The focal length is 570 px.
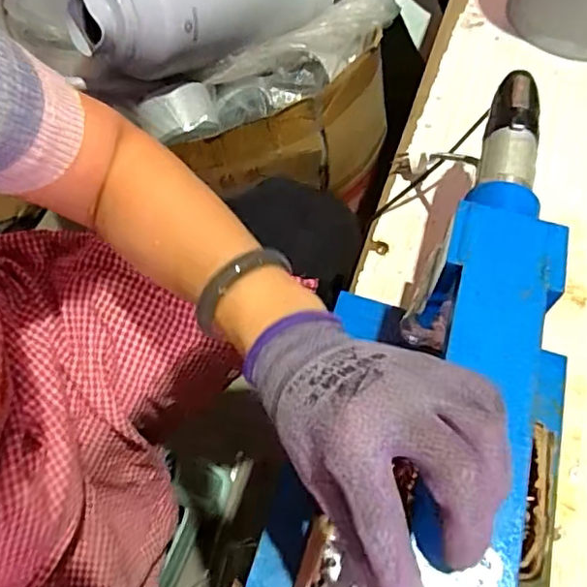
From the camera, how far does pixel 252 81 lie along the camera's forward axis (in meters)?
0.812

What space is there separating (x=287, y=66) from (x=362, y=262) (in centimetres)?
39.4

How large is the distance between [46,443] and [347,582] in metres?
0.262

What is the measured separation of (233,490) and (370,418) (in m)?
0.913

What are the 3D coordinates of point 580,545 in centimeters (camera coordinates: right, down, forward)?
(21.4, 18.7, 44.4)

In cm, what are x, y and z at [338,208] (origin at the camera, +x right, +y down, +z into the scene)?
(4.1, -7.8, 51.5)

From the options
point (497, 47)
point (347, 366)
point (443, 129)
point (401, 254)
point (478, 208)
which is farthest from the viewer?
point (497, 47)

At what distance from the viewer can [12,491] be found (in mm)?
426

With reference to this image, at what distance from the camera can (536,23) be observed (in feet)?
2.305

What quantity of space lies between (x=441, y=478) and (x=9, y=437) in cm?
34.4

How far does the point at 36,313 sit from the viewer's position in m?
0.510

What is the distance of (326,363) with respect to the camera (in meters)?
0.281

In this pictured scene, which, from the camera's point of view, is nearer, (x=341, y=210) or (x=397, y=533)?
(x=397, y=533)

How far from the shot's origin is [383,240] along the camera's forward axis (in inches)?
22.26

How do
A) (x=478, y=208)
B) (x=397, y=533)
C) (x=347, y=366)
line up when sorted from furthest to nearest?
(x=478, y=208)
(x=347, y=366)
(x=397, y=533)

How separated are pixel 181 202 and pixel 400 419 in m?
0.209

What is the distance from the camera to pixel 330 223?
0.513 meters

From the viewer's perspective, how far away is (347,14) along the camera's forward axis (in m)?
0.840

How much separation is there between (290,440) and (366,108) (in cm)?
73.6

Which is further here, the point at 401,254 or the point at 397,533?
the point at 401,254

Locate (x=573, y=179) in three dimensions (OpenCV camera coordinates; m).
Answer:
(0.288, -0.119, 0.590)

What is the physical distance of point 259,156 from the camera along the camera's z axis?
803mm

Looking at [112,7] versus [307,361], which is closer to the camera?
[307,361]
